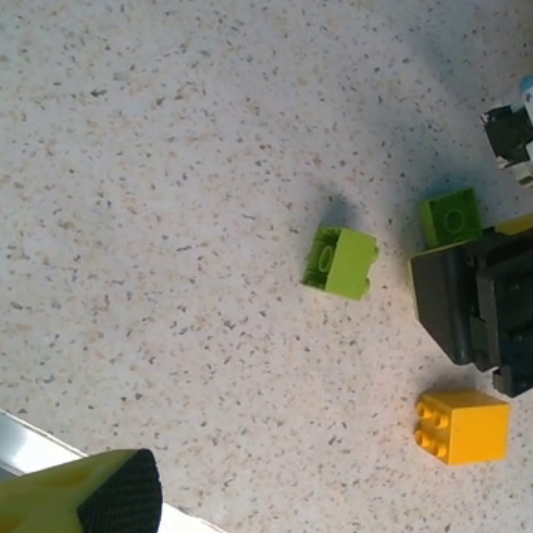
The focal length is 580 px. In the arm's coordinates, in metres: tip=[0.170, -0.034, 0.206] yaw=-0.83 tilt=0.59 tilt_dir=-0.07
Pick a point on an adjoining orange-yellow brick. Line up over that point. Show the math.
Adjoining orange-yellow brick: pixel (463, 424)
Spot straight below the gripper: (170, 311)
Error right in the image ≈ 0.144 m
Error up in the image ≈ -0.066 m
Image right, in the arm's axes = (cos(yaw), sin(yaw)) = (cos(-0.83), sin(-0.83)) = (0.675, -0.738)
Image up, in the arm's axes = (-sin(yaw), cos(yaw)) = (0.738, 0.675)
Move = error right × image right + error up × image up = 0.144 × (0.675, -0.738) + (-0.066) × (0.738, 0.675) = (0.048, -0.151) m
New position = tip + move = (0.170, -0.034) + (0.048, -0.151) = (0.218, -0.185) m
Distance to move = √(0.048² + (-0.151)²) = 0.158 m
Already lined up (within 0.02 m)? 0.158 ≥ 0.02, so no
